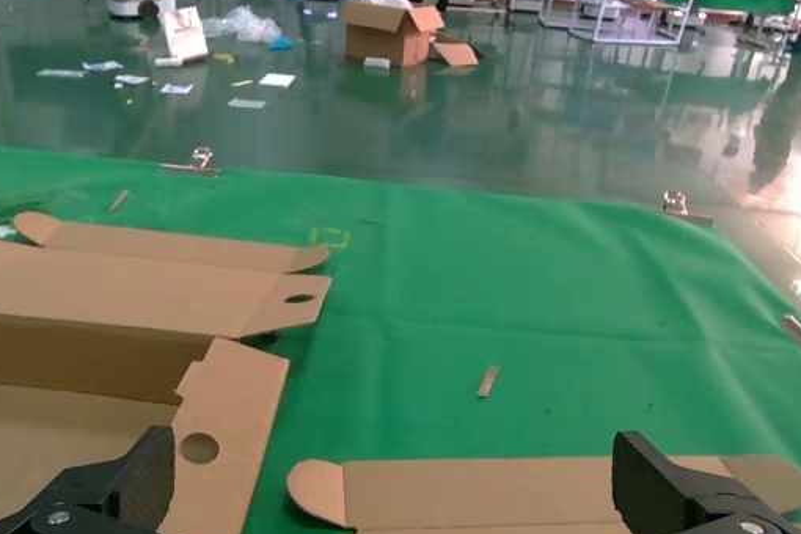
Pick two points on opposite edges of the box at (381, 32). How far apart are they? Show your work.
True size ~ 55.5 cm
Edges: (347, 30), (429, 37)
Size in pixels = sqrt((429 - 347)**2 + (37 - 30)**2) = 82 px
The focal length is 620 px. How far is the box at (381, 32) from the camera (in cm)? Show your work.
Depth = focal length * true size / size in pixels = 620 * 55.5 / 82 = 419.6 cm
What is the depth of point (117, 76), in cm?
352.1
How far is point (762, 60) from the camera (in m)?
4.765
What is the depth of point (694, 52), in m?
4.840
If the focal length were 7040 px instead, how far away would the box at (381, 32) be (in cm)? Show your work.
Depth = focal length * true size / size in pixels = 7040 * 55.5 / 82 = 4764.9 cm
